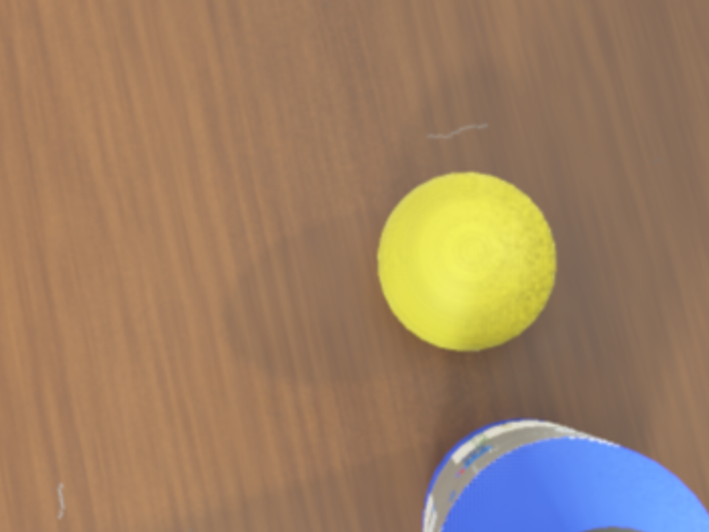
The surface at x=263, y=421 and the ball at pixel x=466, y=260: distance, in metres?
0.075 m

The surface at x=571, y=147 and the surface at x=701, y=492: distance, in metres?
0.096 m

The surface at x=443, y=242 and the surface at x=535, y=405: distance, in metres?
0.061 m

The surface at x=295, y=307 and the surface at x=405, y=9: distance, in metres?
0.086 m

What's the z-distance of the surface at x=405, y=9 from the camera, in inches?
10.7 in

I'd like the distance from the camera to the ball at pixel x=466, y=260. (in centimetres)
22.2 cm

